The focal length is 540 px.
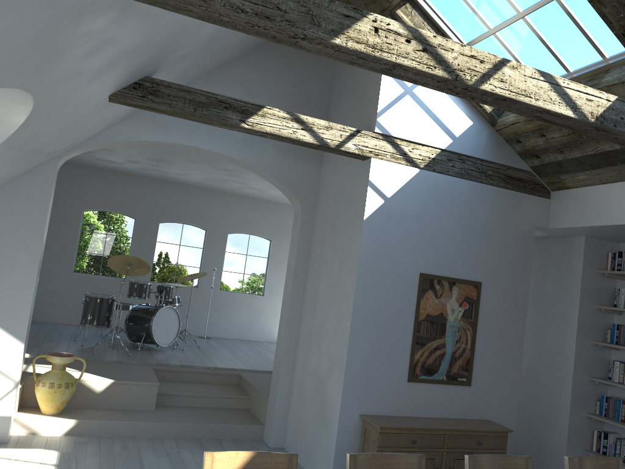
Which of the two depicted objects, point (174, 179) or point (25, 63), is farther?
point (174, 179)

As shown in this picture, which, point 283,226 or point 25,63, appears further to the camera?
point 283,226

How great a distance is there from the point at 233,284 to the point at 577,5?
838 centimetres

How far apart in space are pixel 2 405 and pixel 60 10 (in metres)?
4.07

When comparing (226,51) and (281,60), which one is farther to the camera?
(281,60)

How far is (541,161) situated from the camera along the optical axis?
5.59 m

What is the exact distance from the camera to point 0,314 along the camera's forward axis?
505cm

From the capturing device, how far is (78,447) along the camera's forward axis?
5177 millimetres

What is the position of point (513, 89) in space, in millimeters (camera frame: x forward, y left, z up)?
(3251, -1204, 871)

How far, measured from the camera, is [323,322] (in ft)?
18.2

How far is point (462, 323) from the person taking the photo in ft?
17.8

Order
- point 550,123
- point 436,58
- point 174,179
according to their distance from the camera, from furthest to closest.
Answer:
point 174,179 → point 550,123 → point 436,58

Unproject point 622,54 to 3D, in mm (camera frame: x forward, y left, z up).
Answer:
(4351, -2495, 1445)

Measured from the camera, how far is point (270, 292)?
37.3 feet

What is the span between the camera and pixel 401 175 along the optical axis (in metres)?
5.21

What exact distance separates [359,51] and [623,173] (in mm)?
3394

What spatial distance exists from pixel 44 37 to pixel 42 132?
5.68 ft

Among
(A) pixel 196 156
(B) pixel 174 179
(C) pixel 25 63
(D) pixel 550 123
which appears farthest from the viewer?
(B) pixel 174 179

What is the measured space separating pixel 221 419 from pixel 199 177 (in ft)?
15.7

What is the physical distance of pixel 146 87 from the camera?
14.4 ft

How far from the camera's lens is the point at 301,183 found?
6.20 m

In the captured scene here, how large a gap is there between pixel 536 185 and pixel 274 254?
6.53 m

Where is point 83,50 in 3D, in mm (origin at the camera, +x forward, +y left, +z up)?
(3062, 1296, 1041)
